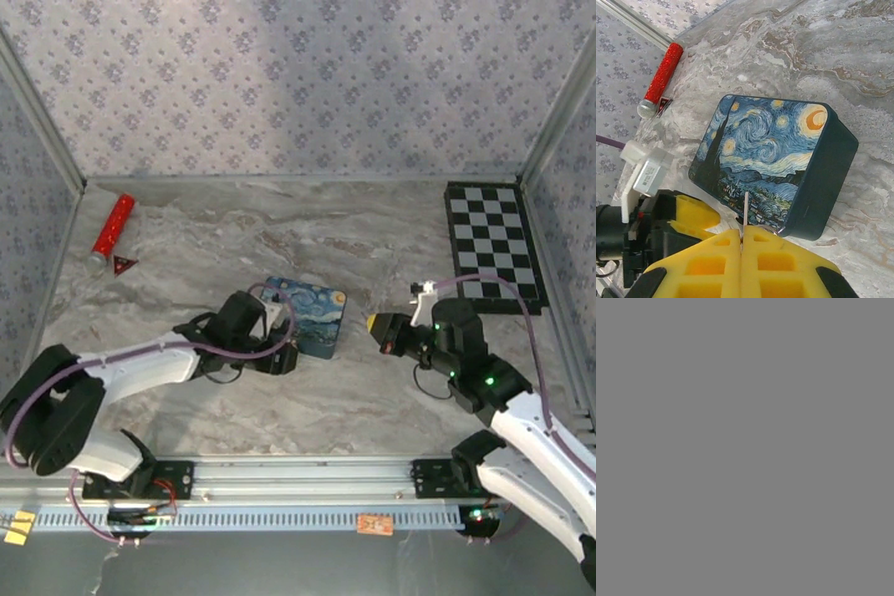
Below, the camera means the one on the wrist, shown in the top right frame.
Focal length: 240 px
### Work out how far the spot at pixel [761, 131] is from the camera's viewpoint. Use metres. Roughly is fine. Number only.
0.26

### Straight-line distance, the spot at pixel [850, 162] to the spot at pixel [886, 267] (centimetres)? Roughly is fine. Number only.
10

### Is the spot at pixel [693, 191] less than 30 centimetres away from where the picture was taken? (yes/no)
No

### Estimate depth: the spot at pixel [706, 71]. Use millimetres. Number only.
564

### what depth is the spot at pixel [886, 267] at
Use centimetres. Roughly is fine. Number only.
21

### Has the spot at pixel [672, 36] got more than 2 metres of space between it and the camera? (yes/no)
No

